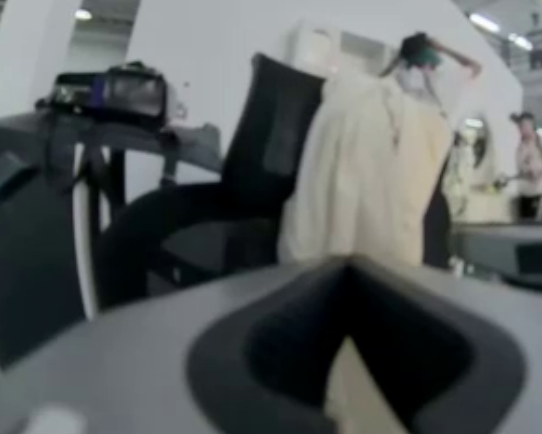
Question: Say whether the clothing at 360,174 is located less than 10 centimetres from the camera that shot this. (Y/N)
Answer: N

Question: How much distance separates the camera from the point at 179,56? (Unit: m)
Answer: The estimated depth of the point at 179,56 from the camera is 1.685 metres.

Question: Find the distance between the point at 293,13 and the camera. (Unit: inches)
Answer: Measured from the camera, the point at 293,13 is 66.1 inches away.

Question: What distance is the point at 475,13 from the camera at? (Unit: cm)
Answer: The distance between the lens and the point at 475,13 is 383.7 centimetres.

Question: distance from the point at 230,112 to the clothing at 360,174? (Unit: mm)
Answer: In the real scene, the point at 230,112 and the clothing at 360,174 are separated by 1722 millimetres, point to point.

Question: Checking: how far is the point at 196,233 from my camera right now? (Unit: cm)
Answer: From the viewpoint of this photo, the point at 196,233 is 26.0 centimetres away.

